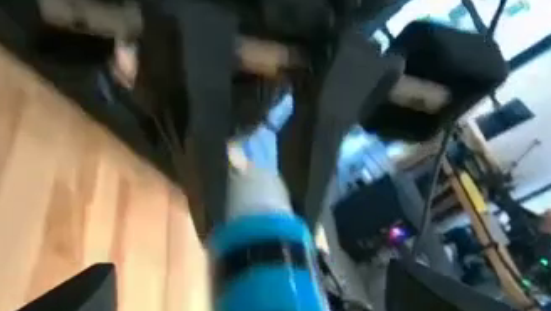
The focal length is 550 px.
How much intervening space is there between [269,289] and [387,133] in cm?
13.6

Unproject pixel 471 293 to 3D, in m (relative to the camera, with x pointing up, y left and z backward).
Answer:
(-0.022, -0.031, -0.091)

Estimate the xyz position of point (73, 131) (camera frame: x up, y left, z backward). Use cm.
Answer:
(2.3, 19.7, -51.8)

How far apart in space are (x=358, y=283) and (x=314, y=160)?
3.437 m

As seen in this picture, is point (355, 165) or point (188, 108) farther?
point (355, 165)

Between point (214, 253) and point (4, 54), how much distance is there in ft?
1.404

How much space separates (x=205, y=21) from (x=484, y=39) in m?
0.112

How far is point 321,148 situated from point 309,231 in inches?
1.13

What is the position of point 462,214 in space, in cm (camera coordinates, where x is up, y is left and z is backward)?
(-39.2, -121.4, -372.4)

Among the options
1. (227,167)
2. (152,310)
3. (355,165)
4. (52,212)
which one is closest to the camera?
(227,167)

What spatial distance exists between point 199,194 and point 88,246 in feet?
1.030

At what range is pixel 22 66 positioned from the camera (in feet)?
1.669

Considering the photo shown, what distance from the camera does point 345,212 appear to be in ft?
12.147

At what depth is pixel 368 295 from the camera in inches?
138.63

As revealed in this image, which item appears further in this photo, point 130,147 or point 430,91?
point 130,147

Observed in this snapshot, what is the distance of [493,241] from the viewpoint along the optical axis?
10.988ft

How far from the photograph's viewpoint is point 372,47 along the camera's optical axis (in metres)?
0.200

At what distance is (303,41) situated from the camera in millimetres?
210

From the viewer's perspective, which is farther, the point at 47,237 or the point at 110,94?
the point at 110,94

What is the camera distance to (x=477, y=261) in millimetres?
3515

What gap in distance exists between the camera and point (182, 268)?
1.791 ft

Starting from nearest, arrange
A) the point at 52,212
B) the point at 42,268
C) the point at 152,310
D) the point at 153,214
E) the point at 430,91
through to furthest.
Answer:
1. the point at 430,91
2. the point at 42,268
3. the point at 52,212
4. the point at 152,310
5. the point at 153,214

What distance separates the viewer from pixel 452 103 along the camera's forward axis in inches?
9.34
